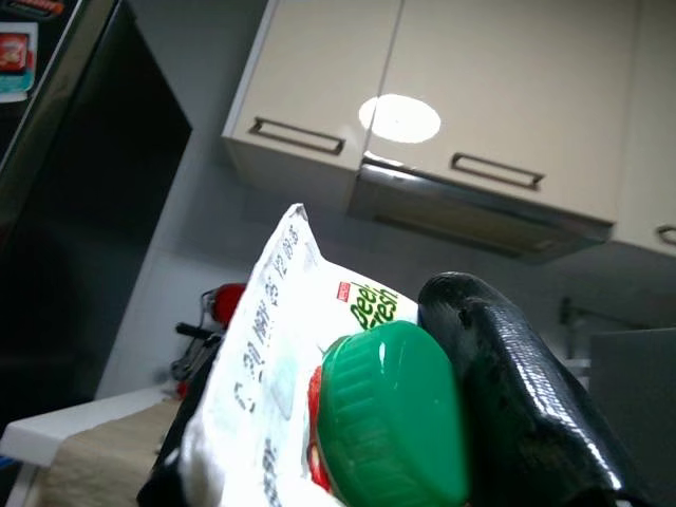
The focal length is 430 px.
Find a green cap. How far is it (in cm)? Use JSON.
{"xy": [388, 419], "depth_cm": 6.1}
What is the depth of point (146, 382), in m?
1.014
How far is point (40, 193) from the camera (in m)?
0.621
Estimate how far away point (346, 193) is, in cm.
99.8
